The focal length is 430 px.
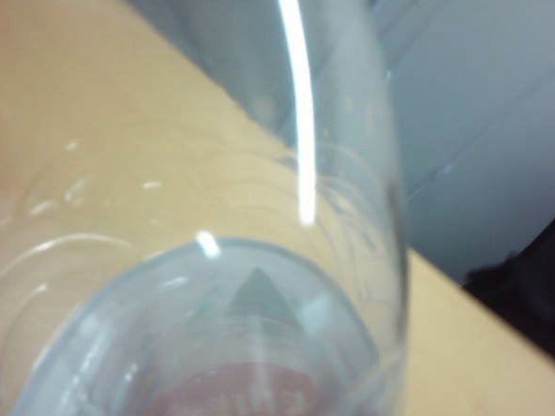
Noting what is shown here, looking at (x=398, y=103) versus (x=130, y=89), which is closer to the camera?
(x=130, y=89)

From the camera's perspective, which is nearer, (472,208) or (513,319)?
(513,319)

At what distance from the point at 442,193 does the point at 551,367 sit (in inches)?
46.75

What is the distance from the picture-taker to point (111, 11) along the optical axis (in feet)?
1.962

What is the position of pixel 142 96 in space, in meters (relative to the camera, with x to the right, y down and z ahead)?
(-0.156, -0.130, 0.498)

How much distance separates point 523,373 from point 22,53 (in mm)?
668

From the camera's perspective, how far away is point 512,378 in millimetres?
501

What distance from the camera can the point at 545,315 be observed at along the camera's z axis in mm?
1034

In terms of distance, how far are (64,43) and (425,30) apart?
1364mm

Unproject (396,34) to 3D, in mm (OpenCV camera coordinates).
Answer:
(435, -638, 1557)

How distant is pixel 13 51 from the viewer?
1.410 ft

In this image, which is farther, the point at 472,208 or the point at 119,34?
the point at 472,208

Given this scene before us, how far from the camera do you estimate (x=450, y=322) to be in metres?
0.517

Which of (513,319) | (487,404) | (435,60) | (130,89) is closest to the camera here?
(487,404)

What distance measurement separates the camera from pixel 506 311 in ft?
3.694

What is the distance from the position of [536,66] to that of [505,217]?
1.822ft

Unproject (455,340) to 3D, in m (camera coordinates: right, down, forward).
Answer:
(0.205, 0.153, 0.494)

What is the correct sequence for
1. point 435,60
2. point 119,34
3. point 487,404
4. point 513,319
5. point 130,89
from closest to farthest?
point 487,404
point 130,89
point 119,34
point 513,319
point 435,60

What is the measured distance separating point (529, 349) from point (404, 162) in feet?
3.949

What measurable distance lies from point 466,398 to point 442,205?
137.3cm

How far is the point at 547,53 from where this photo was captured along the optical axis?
4.659 feet

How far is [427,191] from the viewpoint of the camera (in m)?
1.710

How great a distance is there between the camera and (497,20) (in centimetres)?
143.6
